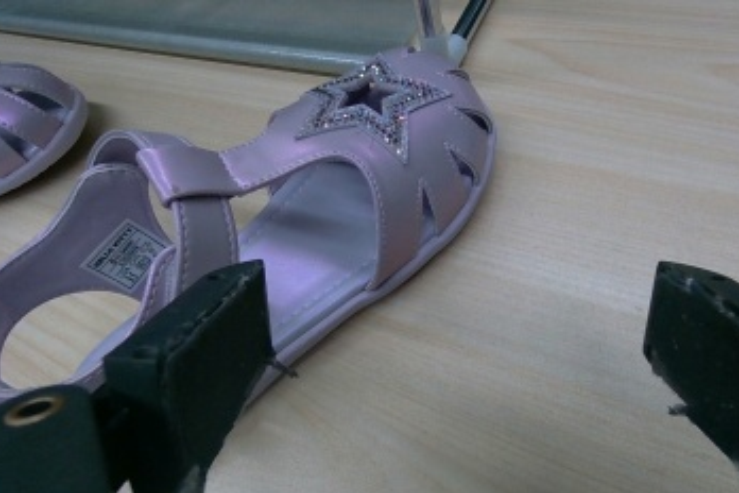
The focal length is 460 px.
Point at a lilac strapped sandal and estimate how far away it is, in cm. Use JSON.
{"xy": [26, 107], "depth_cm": 21.1}
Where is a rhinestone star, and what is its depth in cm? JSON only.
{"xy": [370, 100], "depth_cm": 15.1}
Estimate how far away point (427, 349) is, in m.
0.150
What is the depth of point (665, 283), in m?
0.086
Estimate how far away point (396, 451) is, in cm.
13.5
